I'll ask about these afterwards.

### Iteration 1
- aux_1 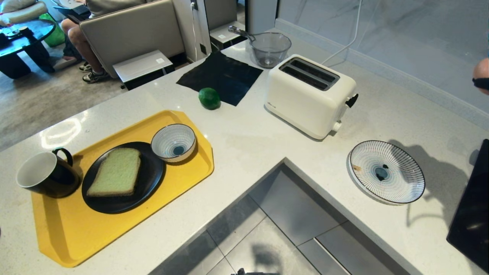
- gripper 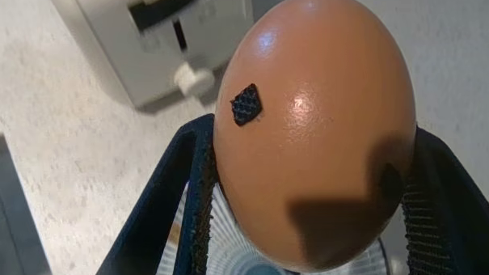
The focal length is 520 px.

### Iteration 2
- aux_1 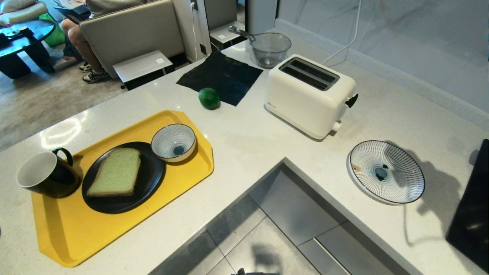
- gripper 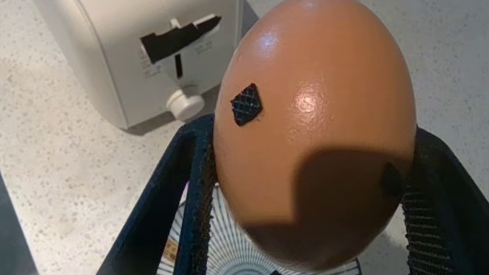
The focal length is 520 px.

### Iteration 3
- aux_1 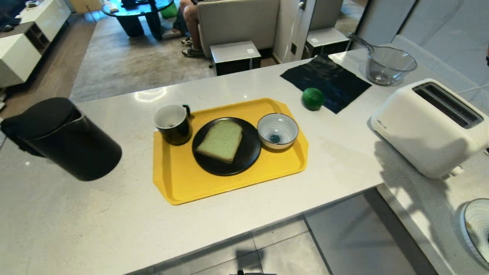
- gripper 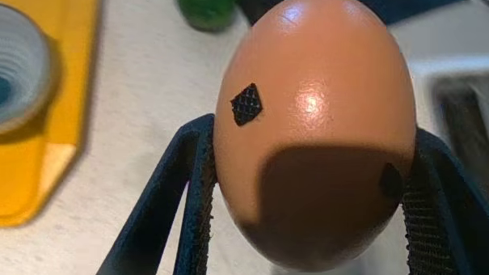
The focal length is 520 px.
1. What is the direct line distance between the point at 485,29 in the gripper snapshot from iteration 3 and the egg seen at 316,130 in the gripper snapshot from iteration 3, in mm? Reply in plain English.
The vector from the point at 485,29 in the gripper snapshot from iteration 3 to the egg seen at 316,130 in the gripper snapshot from iteration 3 has a length of 535 mm.
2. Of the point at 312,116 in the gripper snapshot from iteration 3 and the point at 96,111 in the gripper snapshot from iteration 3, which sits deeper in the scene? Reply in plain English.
Looking at the point at 312,116 in the gripper snapshot from iteration 3 and the point at 96,111 in the gripper snapshot from iteration 3, the one further back is the point at 96,111 in the gripper snapshot from iteration 3.
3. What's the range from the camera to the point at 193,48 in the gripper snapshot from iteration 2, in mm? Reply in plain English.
From where the picture was taken, the point at 193,48 in the gripper snapshot from iteration 2 is about 374 mm away.
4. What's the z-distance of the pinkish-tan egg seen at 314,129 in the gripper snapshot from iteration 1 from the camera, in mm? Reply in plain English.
Relative to the camera, the pinkish-tan egg seen at 314,129 in the gripper snapshot from iteration 1 sits at a depth of 91 mm.
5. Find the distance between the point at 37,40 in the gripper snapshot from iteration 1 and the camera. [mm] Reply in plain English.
From the lens, the point at 37,40 in the gripper snapshot from iteration 1 is about 471 mm away.
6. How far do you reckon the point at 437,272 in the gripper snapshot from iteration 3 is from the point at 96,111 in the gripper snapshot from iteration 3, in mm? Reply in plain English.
The estimated distance from the point at 96,111 in the gripper snapshot from iteration 3 to the point at 437,272 in the gripper snapshot from iteration 3 is 426 mm.
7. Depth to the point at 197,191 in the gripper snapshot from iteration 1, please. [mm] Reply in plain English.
Relative to the camera, the point at 197,191 in the gripper snapshot from iteration 1 sits at a depth of 102 mm.
